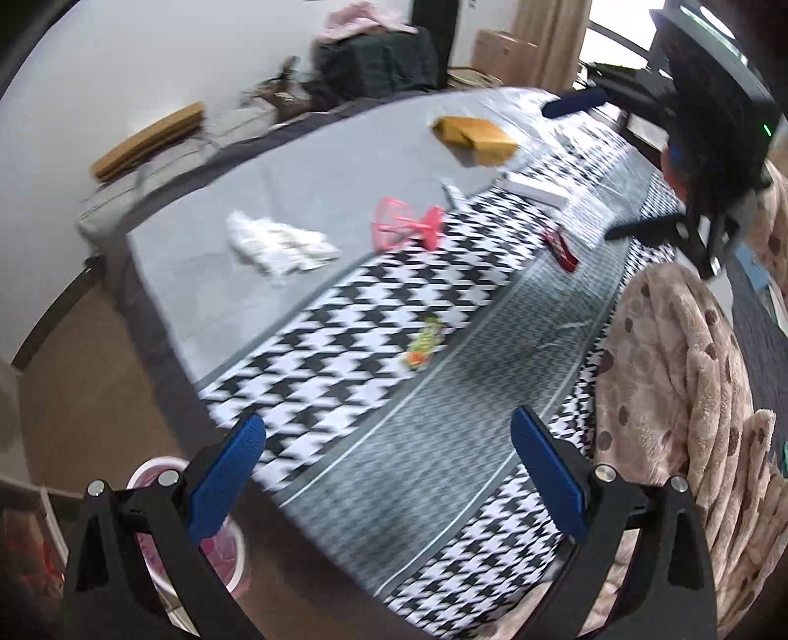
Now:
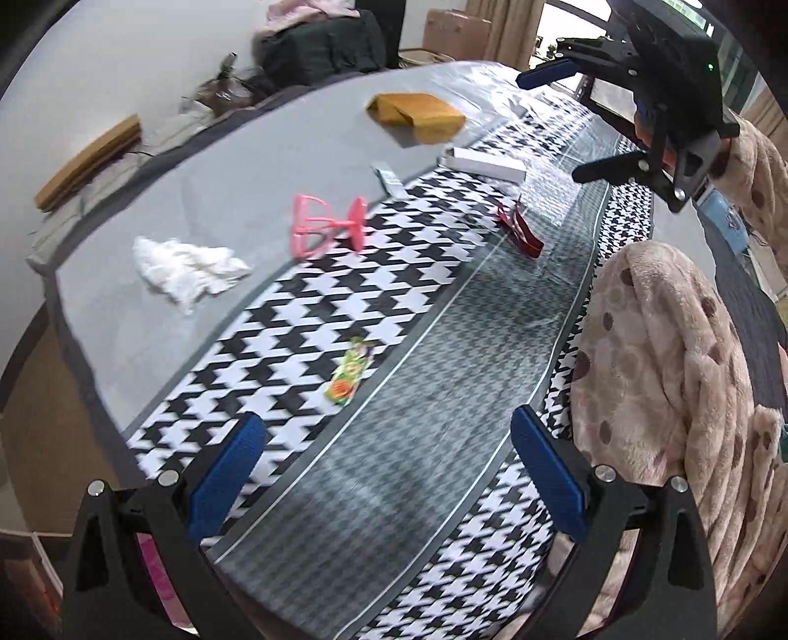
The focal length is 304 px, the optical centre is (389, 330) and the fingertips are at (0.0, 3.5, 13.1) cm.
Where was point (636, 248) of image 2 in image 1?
[654, 267]
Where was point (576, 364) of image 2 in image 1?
[601, 361]
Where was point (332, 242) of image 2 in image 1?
[408, 241]
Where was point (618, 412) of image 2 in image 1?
[634, 398]
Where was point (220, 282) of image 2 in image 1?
[310, 261]
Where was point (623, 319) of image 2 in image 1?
[640, 324]
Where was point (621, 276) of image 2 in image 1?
[641, 289]
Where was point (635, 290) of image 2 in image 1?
[651, 301]
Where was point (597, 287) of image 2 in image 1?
[621, 299]
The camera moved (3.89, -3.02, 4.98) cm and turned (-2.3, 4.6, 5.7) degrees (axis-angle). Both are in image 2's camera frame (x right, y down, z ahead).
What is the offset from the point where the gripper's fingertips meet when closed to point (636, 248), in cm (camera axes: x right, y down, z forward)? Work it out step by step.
Match in image 1: (654, 267)
Lens distortion: too large to triangulate
Depth by eye ≈ 19.3 cm
Right of the camera ≈ 21.6 cm
Down from the camera ≈ -7.2 cm
From the fingertips = (right, down, depth) − fingertips = (21.6, -7.2, 19.3) − (0.0, 3.5, 13.1) = (21.6, -10.7, 6.2) cm
If I closed now, would that point be between the fingertips? no
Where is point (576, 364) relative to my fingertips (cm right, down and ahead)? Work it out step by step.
Match in image 1: (601, 361)
Lens distortion: too large to triangulate
Depth by eye ≈ 23.8 cm
Right of the camera ≈ 17.0 cm
Down from the camera ≈ 3.1 cm
From the fingertips = (right, down, depth) − fingertips = (17.0, 3.1, 23.8) − (0.0, 3.5, 13.1) = (17.0, -0.4, 10.7) cm
If I closed now, would that point be between the fingertips? no
